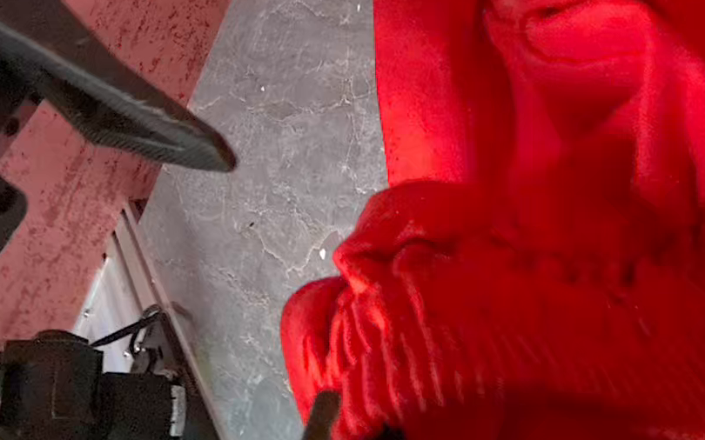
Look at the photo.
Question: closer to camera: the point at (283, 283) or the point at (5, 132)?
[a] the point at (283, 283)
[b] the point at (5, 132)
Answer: b

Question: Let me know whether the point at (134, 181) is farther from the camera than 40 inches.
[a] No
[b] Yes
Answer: a

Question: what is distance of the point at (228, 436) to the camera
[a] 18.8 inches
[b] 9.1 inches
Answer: a

